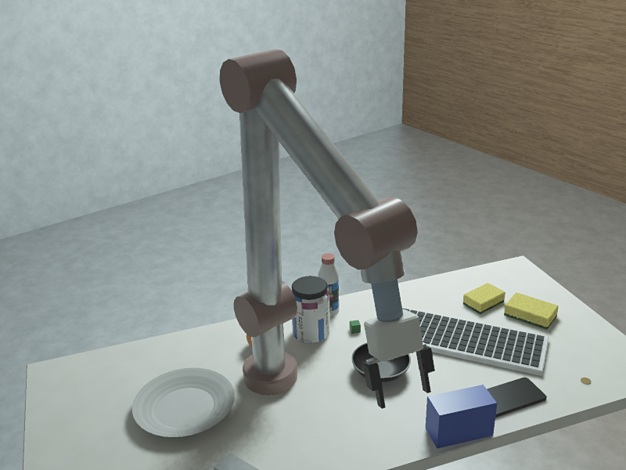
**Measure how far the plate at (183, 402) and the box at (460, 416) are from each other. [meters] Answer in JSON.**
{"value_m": 0.54}

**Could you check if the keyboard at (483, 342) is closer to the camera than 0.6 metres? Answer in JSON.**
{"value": false}

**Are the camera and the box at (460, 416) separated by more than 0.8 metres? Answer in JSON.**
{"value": true}

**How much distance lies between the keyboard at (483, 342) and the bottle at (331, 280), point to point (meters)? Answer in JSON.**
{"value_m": 0.36}

